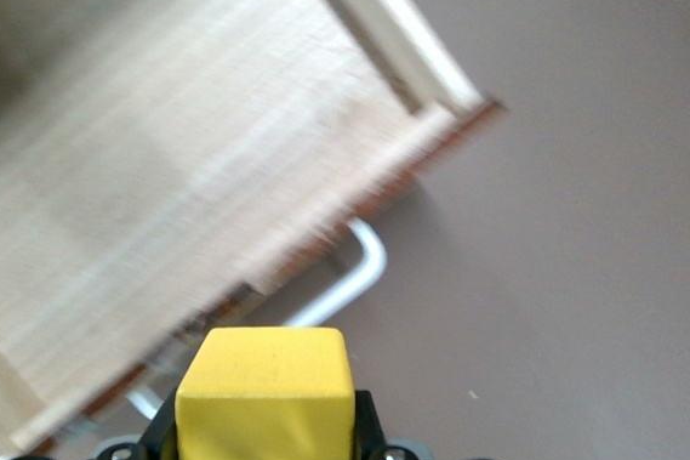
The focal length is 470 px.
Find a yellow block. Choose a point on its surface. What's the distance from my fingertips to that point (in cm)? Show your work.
Where the fingertips would meet: at (273, 415), depth: about 16.4 cm
Yellow block: at (266, 405), depth: about 12.8 cm
Ahead = object depth - fingertip depth = 12.8 - 16.4 = -3.6 cm
Right of the fingertips: about 0.0 cm
Down from the fingertips: about -1.6 cm
Straight-line distance = sqrt(ahead^2 + right^2 + down^2) = sqrt((-3.6)^2 + 0.0^2 + (-1.6)^2) = 3.9 cm
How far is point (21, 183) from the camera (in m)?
0.29
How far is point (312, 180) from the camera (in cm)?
28.1
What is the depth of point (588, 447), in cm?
38.7
